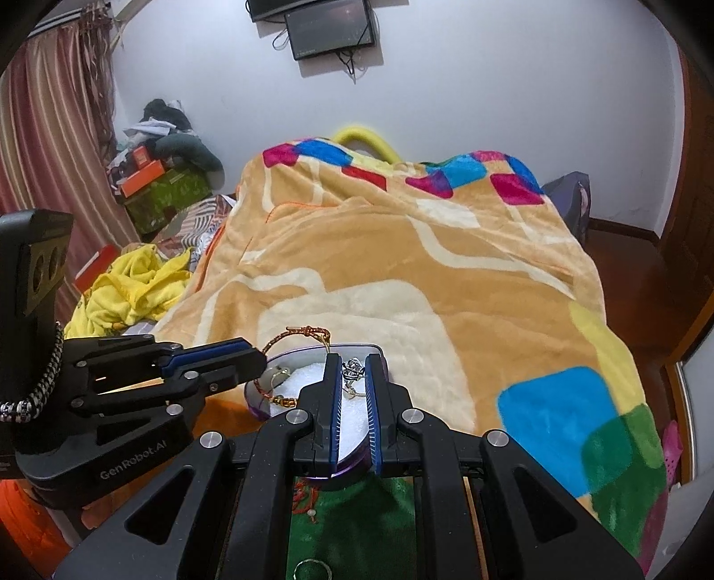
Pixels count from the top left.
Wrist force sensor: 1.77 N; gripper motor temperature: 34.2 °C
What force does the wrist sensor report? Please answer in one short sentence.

The wrist sensor reports a force of 1.77 N.

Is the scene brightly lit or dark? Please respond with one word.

Bright

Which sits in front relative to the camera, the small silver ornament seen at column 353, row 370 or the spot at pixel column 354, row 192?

small silver ornament seen at column 353, row 370

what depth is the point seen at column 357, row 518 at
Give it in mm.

120

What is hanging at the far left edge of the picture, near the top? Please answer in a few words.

A striped curtain

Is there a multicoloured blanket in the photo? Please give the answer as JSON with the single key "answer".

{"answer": "yes"}

